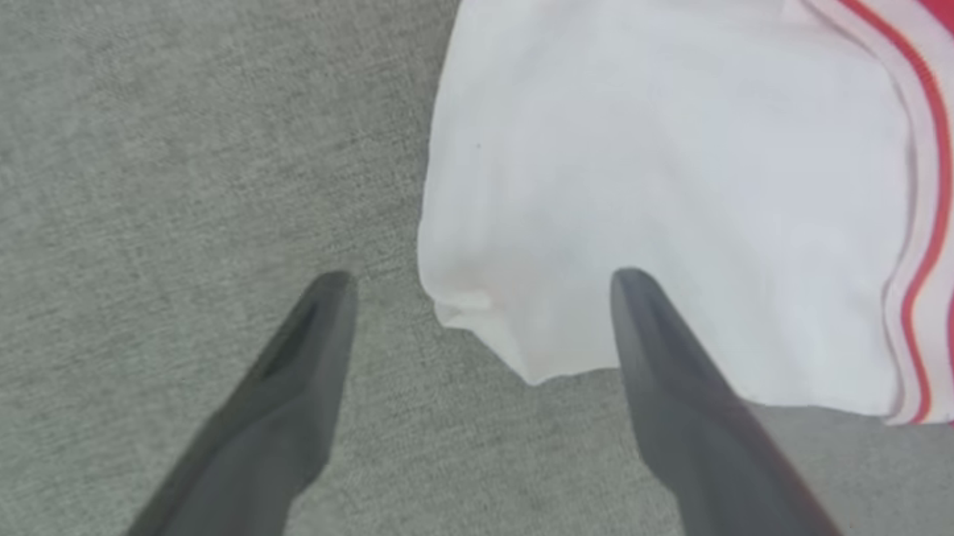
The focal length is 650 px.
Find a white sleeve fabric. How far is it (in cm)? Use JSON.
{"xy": [673, 140], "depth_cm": 14.7}
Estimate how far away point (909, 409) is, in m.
0.167
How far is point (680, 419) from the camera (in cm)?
8.0
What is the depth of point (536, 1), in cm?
14.2
